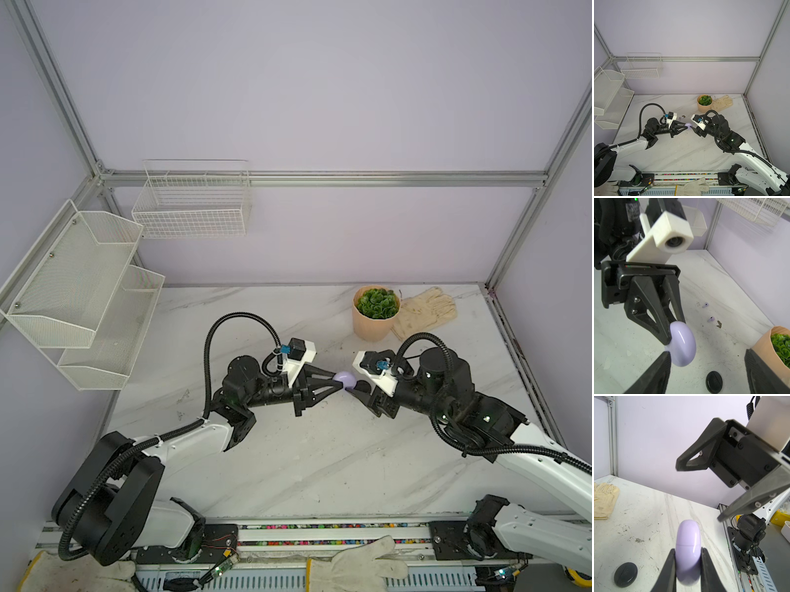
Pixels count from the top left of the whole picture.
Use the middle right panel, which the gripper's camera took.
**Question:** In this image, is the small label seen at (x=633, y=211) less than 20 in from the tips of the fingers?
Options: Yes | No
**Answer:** Yes

